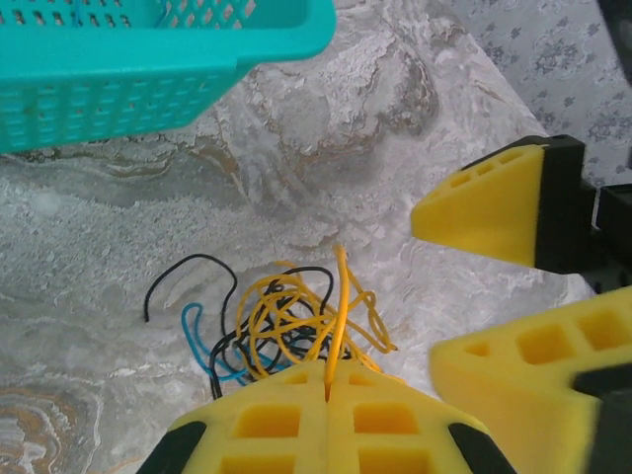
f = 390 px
Q1. Compare the depth of the spot at (458, 417) and the spot at (294, 86); which is closer to the camera?
A1. spot at (458, 417)

Q2. Please tell me whether the spot at (294, 94) or the spot at (455, 225) is farther from the camera.
A2. spot at (294, 94)

Q3. Need to know the nearer one: the spot at (448, 64) or the spot at (496, 240).
A3. spot at (496, 240)

Q4. Could you tell me how far apart the spot at (294, 86) and the spot at (496, 240) really are? In mm, please. Just the number.
A4. 188

Q5. Report the depth value at the spot at (24, 265). In mm, please. Just the number.
A5. 170

Q6. distance from the spot at (294, 94) to the spot at (458, 417)? In mm, please. Just the number.
A6. 264

Q7. Please estimate how far the spot at (455, 225) lies from the spot at (24, 265). In mm, please. Just the number.
A7. 196

